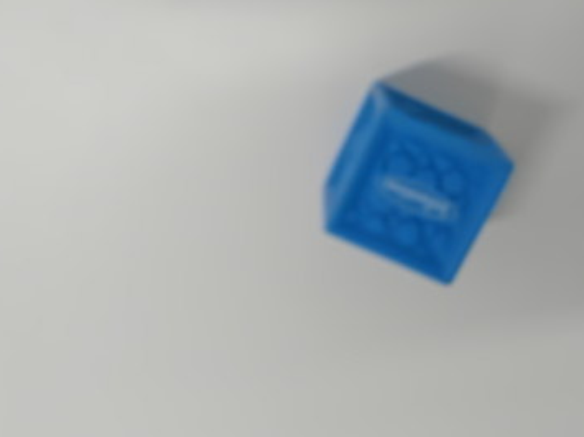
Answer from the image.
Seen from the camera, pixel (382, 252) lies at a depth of 31.4 cm.
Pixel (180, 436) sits 40.3 cm from the camera.
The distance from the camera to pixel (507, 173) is 30.2 cm.
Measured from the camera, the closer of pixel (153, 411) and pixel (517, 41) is pixel (517, 41).
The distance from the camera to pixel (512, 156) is 35.0 cm.
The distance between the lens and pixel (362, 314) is 37.8 cm.
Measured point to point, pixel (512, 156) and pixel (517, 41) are 4.9 cm apart.
